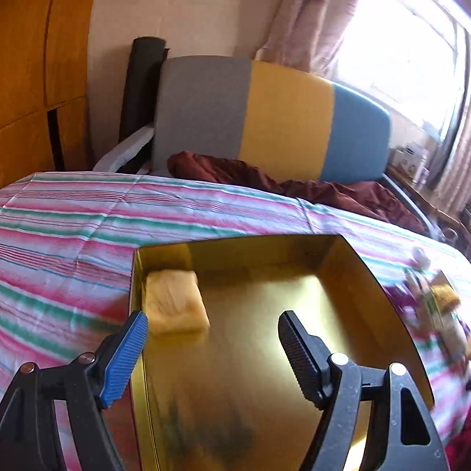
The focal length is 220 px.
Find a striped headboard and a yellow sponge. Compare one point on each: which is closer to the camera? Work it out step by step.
Striped headboard: pixel (254, 115), depth: about 76.6 cm
Yellow sponge: pixel (175, 302), depth: about 20.5 cm
Compare the depths: 20.5 < 76.6
Closer to the camera: yellow sponge
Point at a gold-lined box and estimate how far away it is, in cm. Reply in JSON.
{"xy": [345, 275], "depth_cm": 26.6}
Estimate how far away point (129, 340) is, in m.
0.088
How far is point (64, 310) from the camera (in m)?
0.215
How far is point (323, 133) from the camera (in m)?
0.781
